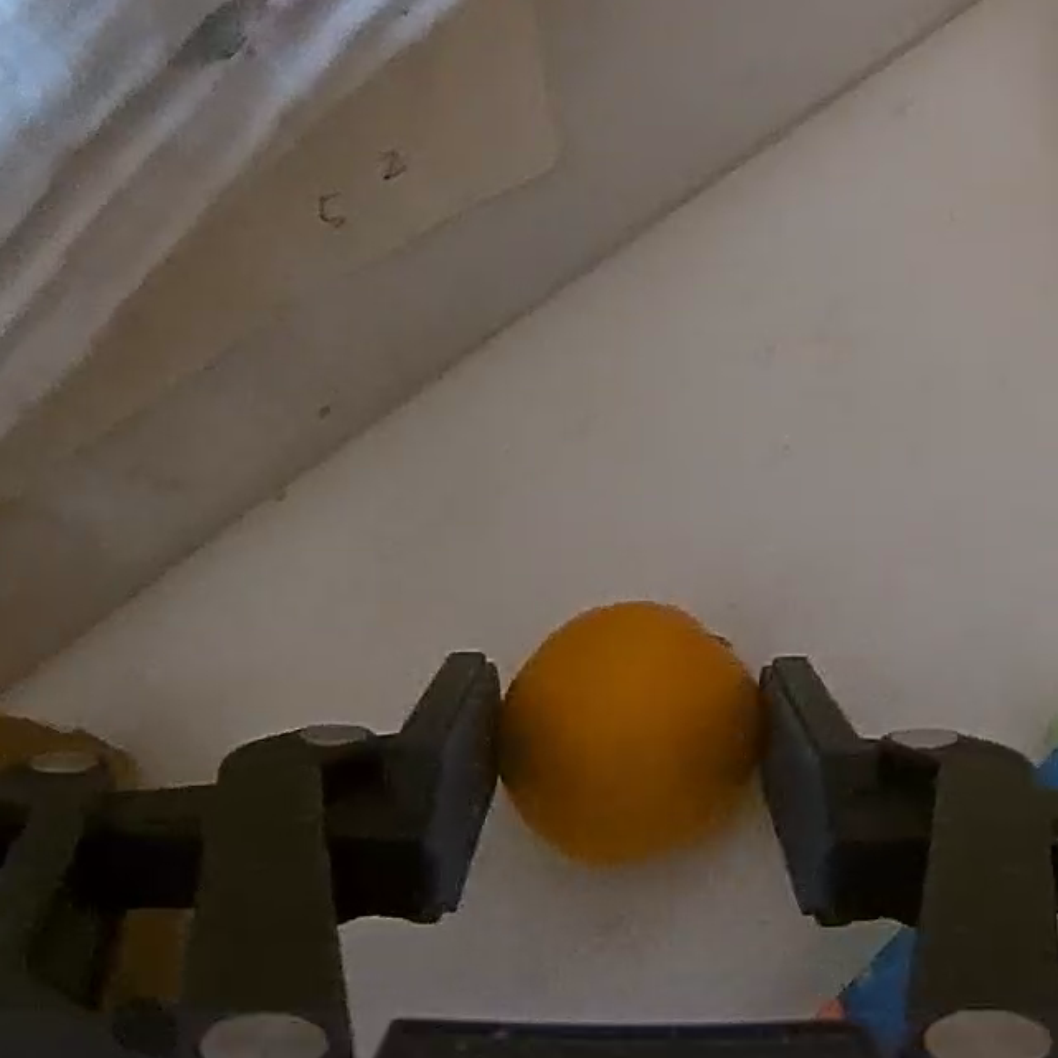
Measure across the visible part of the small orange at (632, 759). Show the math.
Physical span ≈ 3.0 cm
Endpoints: (632, 601), (632, 867)
Apparent span = 867 − 601 = 266 px
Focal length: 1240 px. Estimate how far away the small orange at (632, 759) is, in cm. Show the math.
Distance from the camera = focal length × physical span ÷ apparent span = 1240 × 3.0 ÷ 266 = 14.0 cm
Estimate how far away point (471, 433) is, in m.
0.207
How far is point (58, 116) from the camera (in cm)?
12.1
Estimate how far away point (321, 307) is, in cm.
19.8
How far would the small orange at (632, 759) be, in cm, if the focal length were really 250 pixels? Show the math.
Distance from the camera = focal length × physical span ÷ apparent span = 250 × 3.0 ÷ 266 = 2.8 cm
